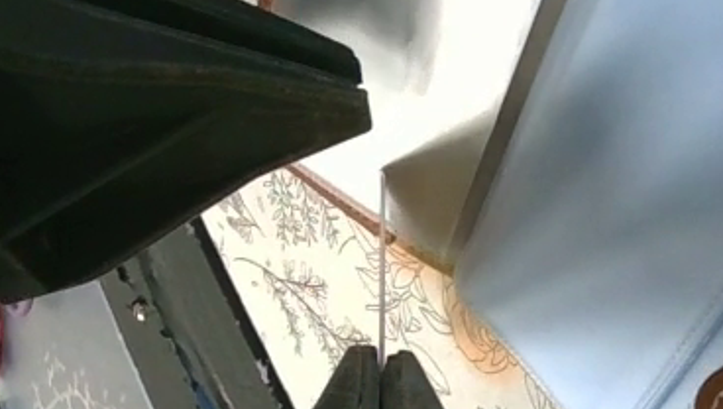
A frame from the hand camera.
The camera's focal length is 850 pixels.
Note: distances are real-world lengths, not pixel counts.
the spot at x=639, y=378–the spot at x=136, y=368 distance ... 32.7cm.
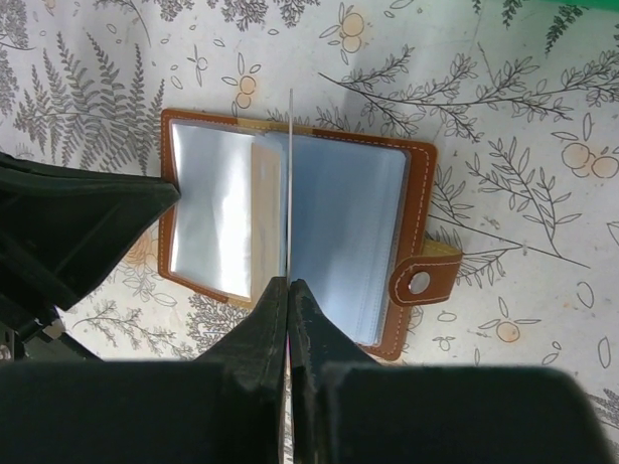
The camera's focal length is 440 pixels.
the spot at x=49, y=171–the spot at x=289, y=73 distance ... 12.7cm.
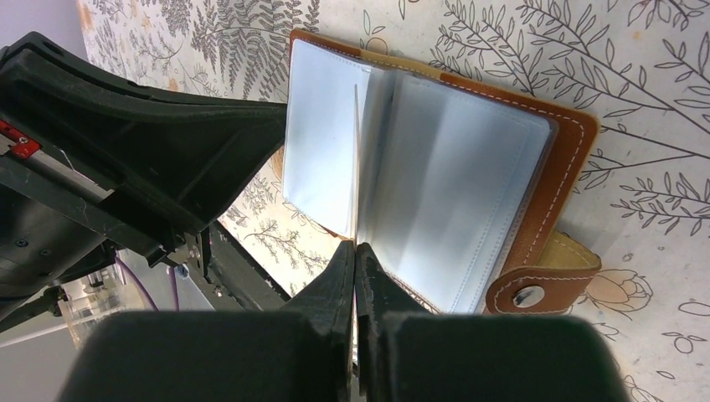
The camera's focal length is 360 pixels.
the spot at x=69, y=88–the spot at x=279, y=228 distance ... 15.7cm.
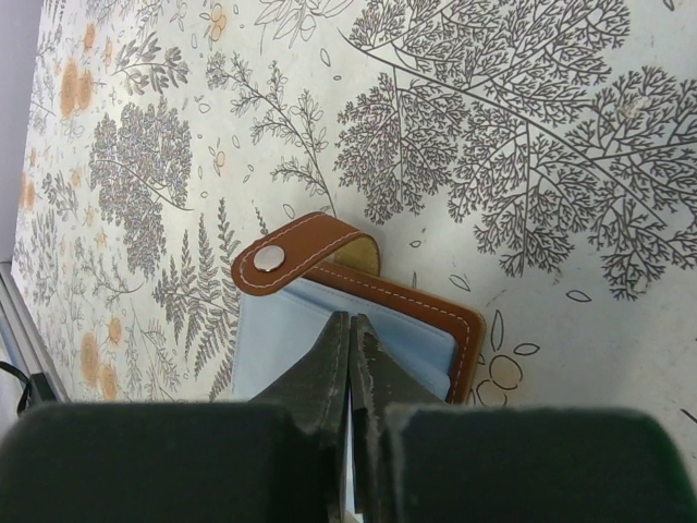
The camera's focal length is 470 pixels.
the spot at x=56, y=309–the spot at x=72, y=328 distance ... 4.7cm.
